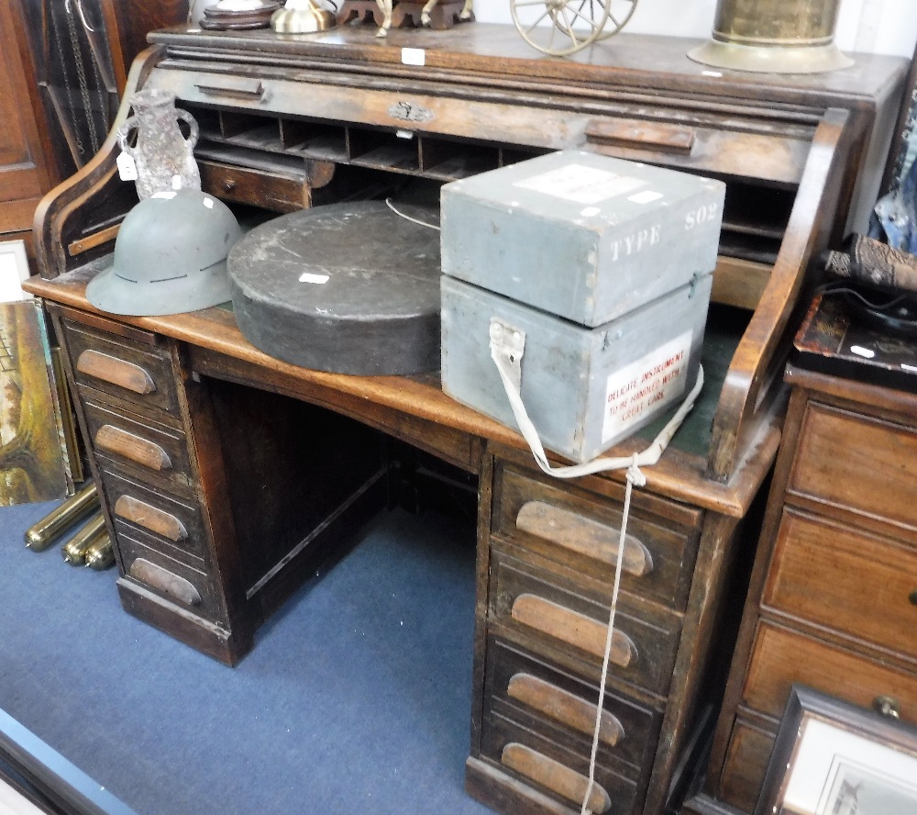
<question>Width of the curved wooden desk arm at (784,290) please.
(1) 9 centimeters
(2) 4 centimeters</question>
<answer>2</answer>
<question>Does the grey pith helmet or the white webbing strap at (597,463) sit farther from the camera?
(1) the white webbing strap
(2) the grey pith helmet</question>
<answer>2</answer>
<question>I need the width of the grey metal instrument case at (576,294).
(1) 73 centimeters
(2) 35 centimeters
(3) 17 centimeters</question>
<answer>2</answer>
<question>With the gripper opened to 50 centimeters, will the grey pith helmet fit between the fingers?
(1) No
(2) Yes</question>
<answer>2</answer>
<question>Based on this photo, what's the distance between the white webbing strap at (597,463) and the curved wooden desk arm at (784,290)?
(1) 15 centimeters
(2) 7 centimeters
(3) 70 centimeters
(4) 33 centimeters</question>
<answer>4</answer>
